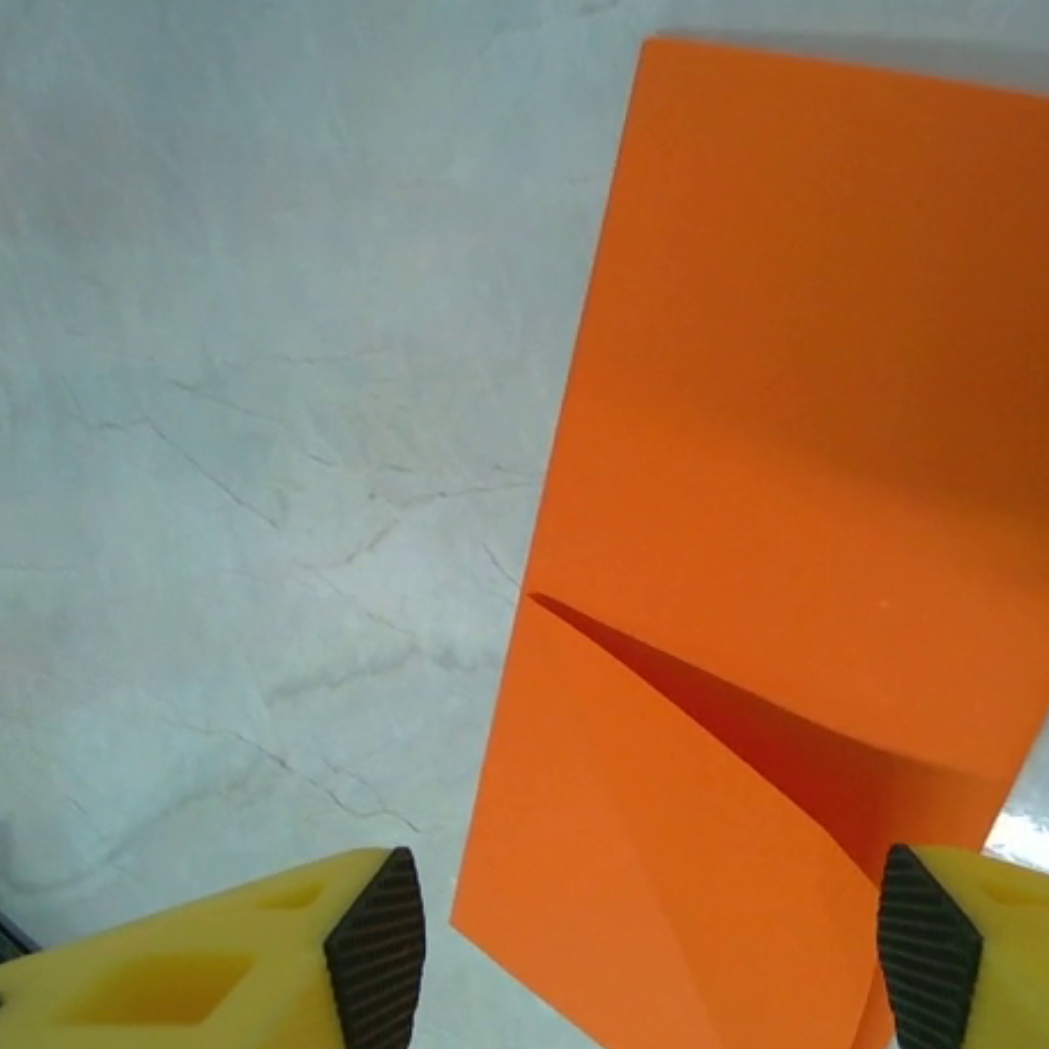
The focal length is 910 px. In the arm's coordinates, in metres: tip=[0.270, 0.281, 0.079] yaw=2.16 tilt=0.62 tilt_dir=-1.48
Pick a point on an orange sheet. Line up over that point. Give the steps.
Orange sheet: at (909, 320)
Going straight down, the gripper lands at: (868, 699)
Gap right in the picture ≈ 0.006 m
Gap up in the picture ≈ 0.061 m
Picture right, in the arm's axes = (cos(yaw), sin(yaw)) = (cos(2.16), sin(2.16)) = (-0.556, 0.831)
Picture up, in the arm's axes = (-sin(yaw), cos(yaw)) = (-0.831, -0.556)
Move = gap right * picture right + gap up * picture up = 0.006 * (-0.556, 0.831) + 0.061 * (-0.831, -0.556) = (-0.054, -0.029) m
New position = tip + move = (0.270, 0.281) + (-0.054, -0.029) = (0.216, 0.252) m
Distance to move = sqrt((-0.054)^2 + (-0.029)^2) = 0.061 m
Already lined up (within 0.02 m)? 0.061 >= 0.02, so no
